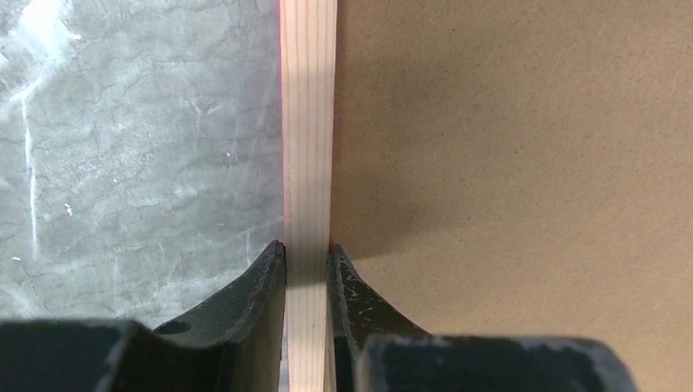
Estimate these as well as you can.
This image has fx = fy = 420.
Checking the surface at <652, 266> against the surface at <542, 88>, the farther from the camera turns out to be the surface at <652, 266>.
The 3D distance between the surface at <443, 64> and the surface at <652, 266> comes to 0.140 m.
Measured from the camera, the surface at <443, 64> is 0.130 m away.
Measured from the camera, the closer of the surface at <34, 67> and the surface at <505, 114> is the surface at <34, 67>.
